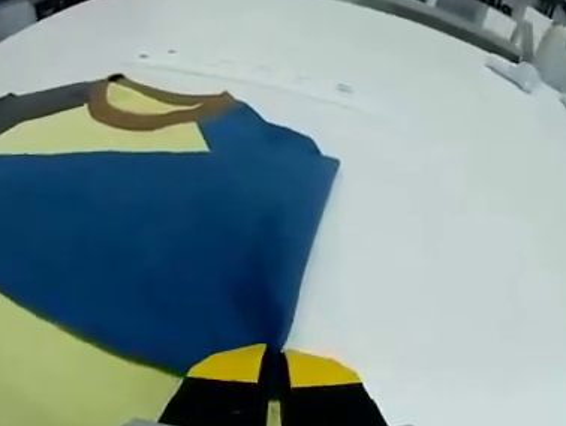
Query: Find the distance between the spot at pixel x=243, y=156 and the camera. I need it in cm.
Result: 19.8
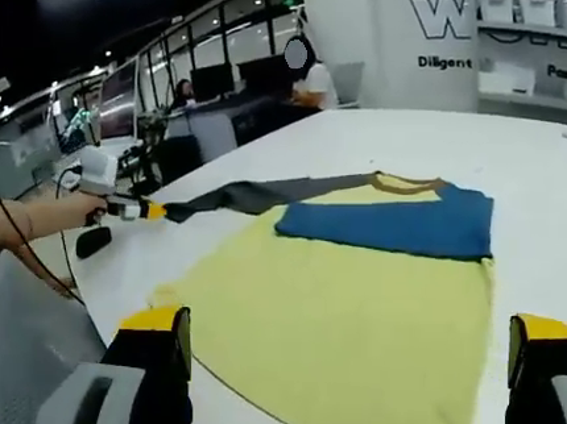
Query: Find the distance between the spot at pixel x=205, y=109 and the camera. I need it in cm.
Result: 243.6
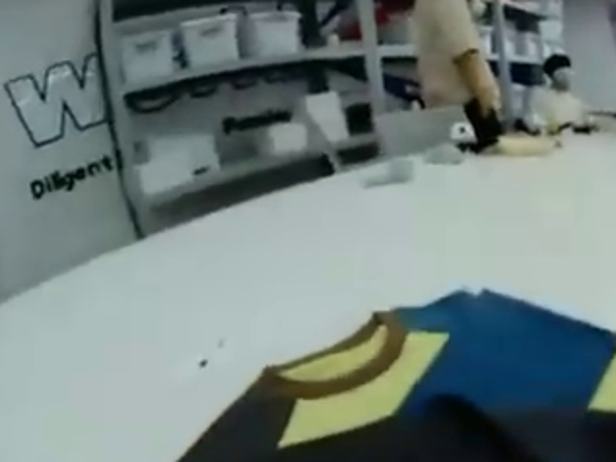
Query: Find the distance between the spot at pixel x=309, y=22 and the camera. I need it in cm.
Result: 282.2
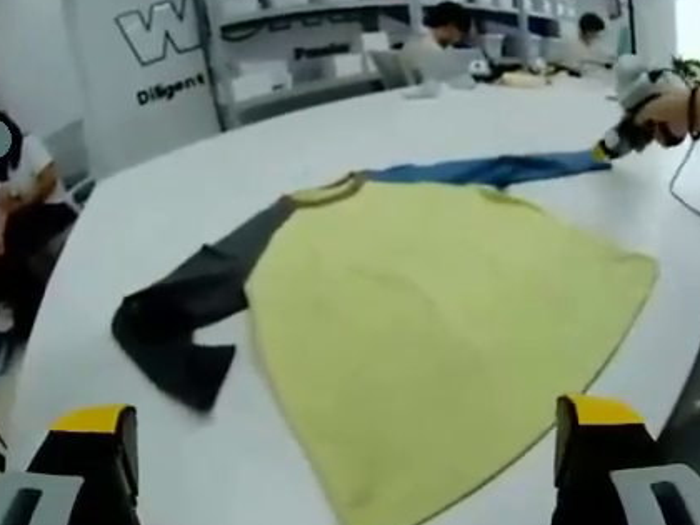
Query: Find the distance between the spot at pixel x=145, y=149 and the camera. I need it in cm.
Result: 221.4
